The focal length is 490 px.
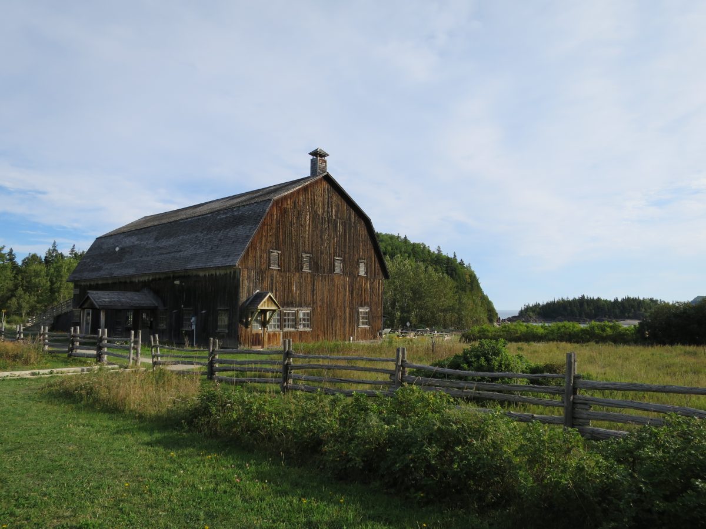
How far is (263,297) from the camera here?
24.1 m

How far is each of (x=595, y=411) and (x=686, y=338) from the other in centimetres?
2359

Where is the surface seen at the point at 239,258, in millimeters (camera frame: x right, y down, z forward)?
(-5382, -294, 23406)

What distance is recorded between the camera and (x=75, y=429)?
8.90 meters

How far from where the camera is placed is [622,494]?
4.25 metres

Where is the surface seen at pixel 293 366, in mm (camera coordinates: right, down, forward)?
(-1403, 2422, 11688)

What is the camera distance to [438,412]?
6609mm

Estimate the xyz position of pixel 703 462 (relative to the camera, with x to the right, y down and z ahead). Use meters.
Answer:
(2.90, 1.63, 4.07)

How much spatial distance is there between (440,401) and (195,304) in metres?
21.1

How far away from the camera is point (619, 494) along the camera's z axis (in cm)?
438

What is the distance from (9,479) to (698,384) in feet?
44.7

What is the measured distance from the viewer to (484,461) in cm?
539

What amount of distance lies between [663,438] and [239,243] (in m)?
21.4

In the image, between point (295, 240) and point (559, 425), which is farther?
point (295, 240)

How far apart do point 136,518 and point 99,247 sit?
35.3 m

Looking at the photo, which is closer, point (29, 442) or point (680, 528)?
point (680, 528)

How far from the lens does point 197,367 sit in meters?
17.2

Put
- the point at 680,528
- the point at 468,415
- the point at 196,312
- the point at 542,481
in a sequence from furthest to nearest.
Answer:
the point at 196,312, the point at 468,415, the point at 542,481, the point at 680,528

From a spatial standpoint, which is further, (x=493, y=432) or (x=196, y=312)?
(x=196, y=312)

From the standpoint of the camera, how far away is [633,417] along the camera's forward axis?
687cm

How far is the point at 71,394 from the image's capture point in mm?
11844

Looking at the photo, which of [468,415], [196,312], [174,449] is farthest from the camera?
[196,312]

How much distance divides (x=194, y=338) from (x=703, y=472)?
80.6ft
